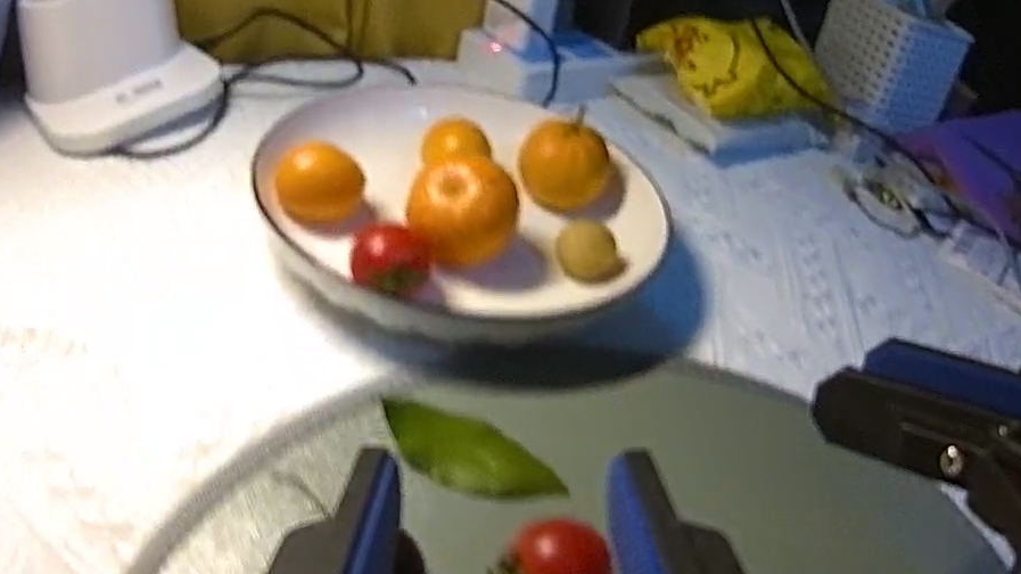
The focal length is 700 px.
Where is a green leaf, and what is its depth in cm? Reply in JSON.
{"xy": [462, 454], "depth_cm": 21.0}
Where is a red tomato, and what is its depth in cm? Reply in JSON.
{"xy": [393, 259], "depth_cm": 23.8}
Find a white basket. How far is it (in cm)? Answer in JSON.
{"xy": [892, 68], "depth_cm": 45.2}
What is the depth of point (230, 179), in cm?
30.7
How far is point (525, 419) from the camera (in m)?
0.229
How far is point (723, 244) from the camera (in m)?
0.343
